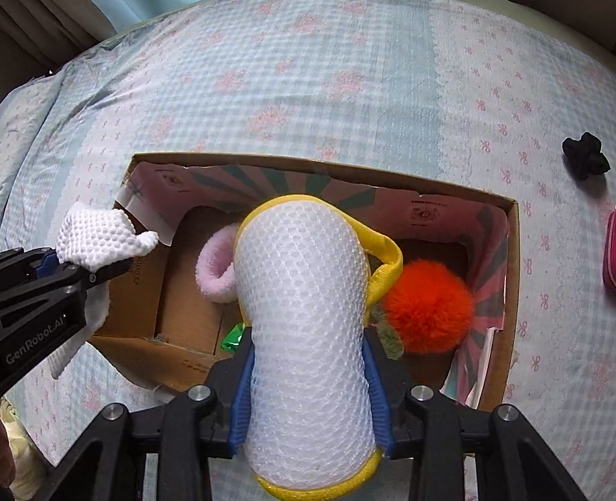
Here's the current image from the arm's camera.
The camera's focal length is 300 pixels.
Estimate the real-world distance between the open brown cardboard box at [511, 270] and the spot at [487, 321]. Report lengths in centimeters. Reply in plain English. 4.1 centimeters or so.
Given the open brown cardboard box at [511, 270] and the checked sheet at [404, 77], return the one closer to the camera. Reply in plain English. Pretty sure it's the open brown cardboard box.
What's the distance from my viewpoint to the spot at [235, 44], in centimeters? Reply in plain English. Depth: 39.4 centimeters.
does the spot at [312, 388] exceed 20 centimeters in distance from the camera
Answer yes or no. no
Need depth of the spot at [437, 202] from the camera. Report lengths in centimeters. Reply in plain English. 18.6 centimeters or so.
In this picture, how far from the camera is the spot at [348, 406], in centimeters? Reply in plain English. Estimated at 7.8 centimeters.
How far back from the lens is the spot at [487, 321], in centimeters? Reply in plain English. Maybe 17.1 centimeters.
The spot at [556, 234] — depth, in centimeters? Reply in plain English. 23.1 centimeters from the camera.
